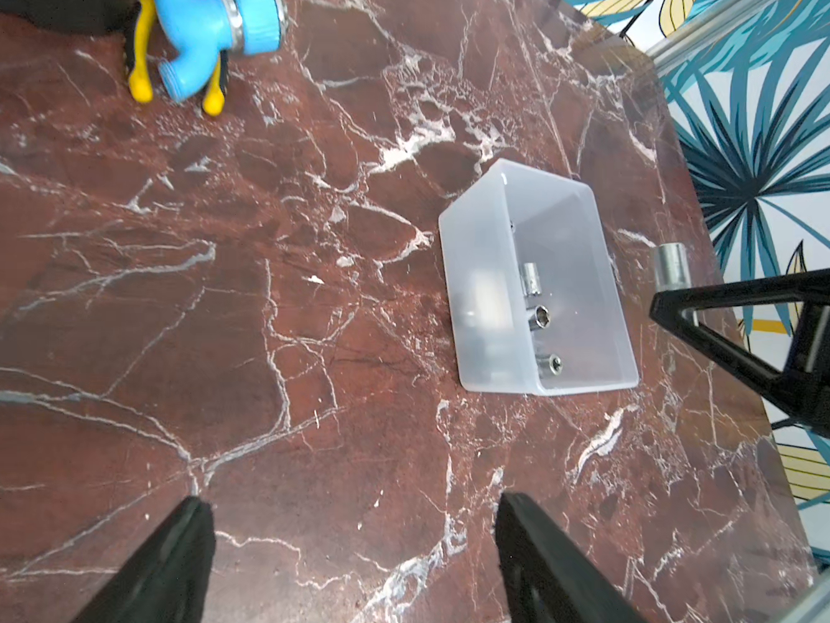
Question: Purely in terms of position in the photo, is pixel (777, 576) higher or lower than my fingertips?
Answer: lower

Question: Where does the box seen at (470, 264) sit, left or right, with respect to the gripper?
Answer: right

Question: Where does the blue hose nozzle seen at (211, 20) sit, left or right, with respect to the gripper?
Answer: left

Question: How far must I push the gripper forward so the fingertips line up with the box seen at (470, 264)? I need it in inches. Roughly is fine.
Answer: ~8 in

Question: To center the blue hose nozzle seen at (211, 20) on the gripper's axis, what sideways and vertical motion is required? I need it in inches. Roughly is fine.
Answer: 3 in to the left, 4 in up

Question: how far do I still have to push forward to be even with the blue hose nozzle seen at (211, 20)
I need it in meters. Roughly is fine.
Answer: ~0.21 m

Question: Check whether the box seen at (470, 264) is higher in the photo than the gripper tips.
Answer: yes

